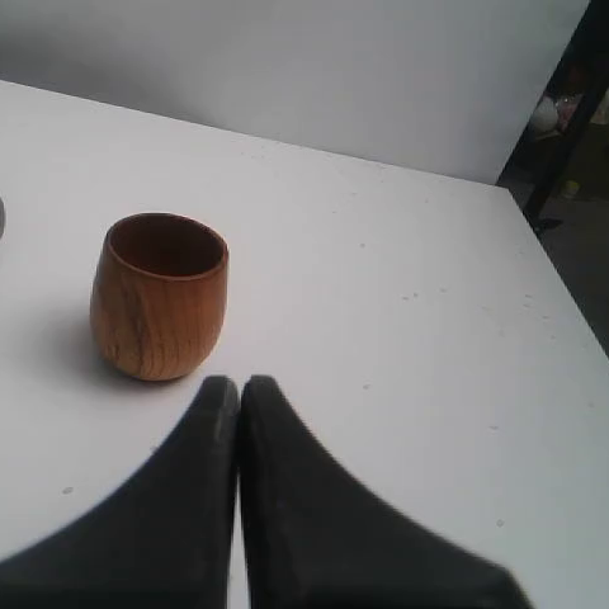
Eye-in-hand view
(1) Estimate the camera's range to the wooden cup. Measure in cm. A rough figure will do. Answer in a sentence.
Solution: Measured from the camera, the wooden cup is 32 centimeters away.
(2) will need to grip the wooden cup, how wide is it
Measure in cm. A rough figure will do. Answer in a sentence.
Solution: A gripper closing on the wooden cup needs an opening of about 7 centimeters.
